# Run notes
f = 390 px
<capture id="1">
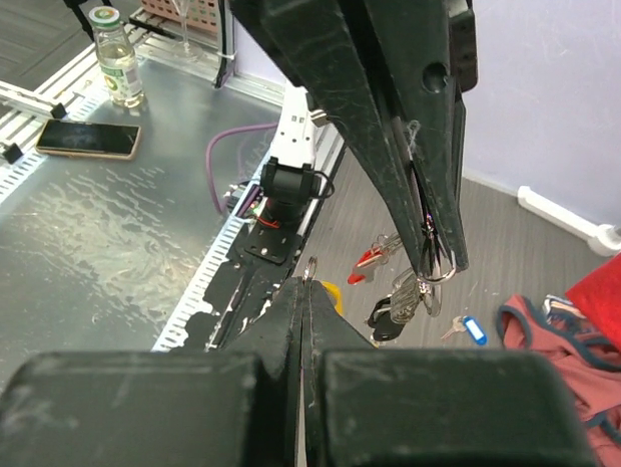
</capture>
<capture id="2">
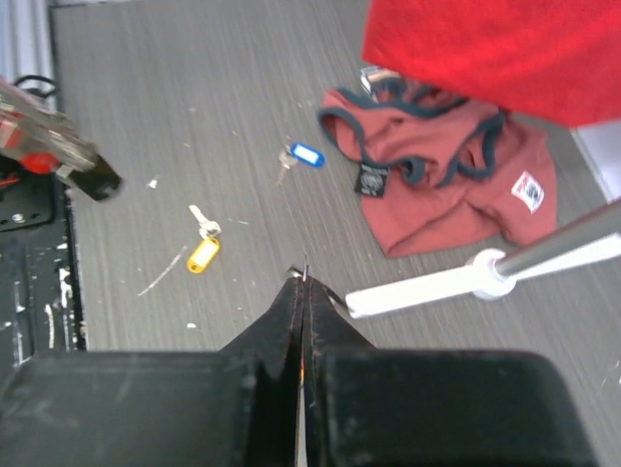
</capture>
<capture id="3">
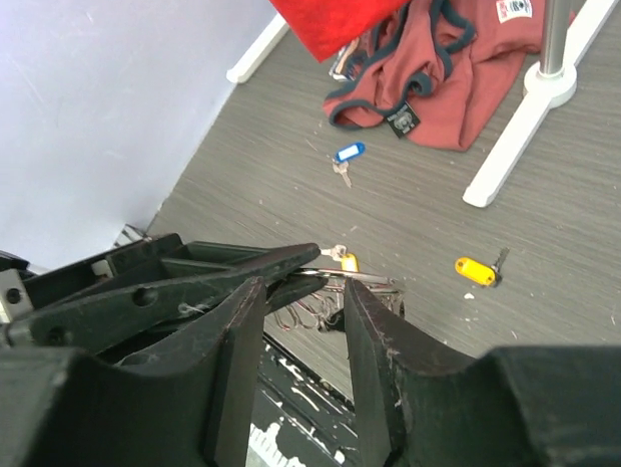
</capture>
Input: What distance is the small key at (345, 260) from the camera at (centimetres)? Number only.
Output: 56.3
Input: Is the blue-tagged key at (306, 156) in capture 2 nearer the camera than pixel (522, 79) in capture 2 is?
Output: Nope
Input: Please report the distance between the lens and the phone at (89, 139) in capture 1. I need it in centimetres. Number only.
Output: 69.9
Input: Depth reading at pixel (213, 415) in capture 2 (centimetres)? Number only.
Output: 3.1
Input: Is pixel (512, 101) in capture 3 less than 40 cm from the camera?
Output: Nope
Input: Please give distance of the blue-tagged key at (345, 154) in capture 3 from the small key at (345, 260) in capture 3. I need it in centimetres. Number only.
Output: 17.3
